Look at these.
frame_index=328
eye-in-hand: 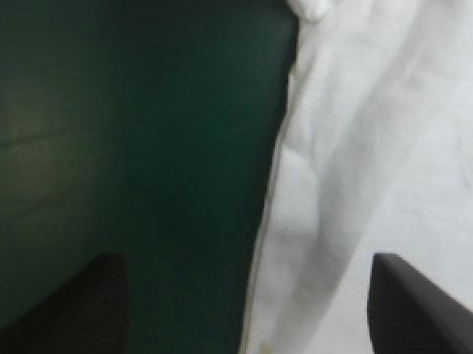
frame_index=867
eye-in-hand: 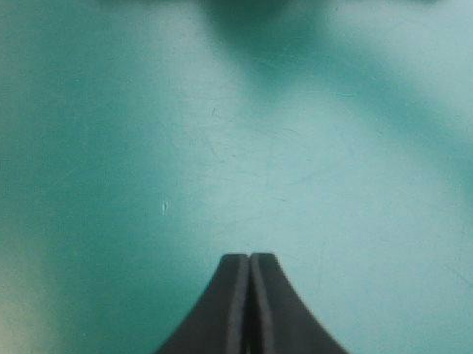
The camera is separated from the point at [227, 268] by 106 millimetres.
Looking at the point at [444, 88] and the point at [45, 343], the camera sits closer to the point at [45, 343].
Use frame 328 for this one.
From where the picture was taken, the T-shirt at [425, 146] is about 142 millimetres away.
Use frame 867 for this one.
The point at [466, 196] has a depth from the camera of 311 millimetres.
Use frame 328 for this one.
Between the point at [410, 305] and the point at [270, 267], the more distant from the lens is the point at [270, 267].
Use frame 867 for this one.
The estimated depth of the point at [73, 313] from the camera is 282 millimetres.
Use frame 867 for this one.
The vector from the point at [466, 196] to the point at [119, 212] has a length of 222 millimetres.
